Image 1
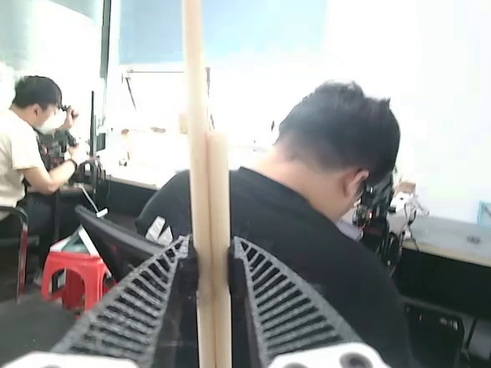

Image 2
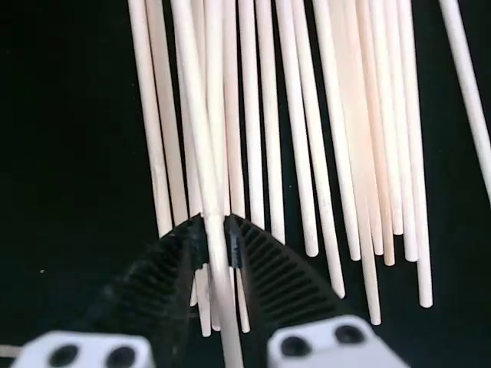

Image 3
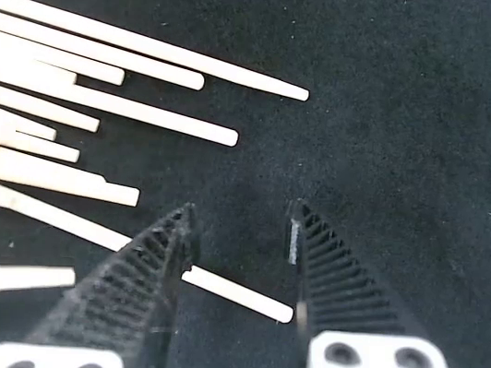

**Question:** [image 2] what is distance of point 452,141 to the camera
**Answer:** 16 cm

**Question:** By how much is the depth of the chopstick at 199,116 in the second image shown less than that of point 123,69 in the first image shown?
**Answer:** 197 cm

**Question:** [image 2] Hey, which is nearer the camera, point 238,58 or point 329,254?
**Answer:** Point 238,58

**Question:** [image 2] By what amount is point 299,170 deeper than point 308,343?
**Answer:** 7 cm

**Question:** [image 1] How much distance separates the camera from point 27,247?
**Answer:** 159 cm

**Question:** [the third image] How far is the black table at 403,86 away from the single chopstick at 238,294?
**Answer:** 10 cm

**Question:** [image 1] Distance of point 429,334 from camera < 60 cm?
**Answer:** No

